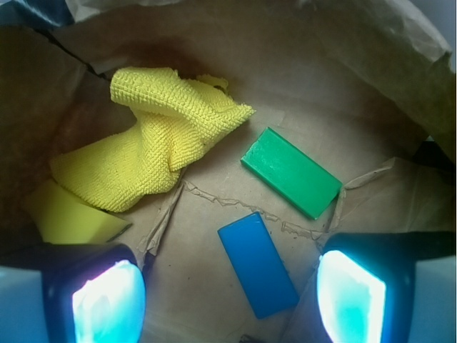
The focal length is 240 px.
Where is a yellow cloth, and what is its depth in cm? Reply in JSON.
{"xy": [149, 143], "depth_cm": 13.7}
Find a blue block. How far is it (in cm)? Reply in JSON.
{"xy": [257, 264], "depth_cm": 14.6}
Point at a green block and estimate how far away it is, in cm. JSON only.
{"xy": [288, 172], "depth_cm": 14.7}
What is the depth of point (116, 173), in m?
0.150
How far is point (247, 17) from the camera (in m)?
0.122
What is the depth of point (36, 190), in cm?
15.5
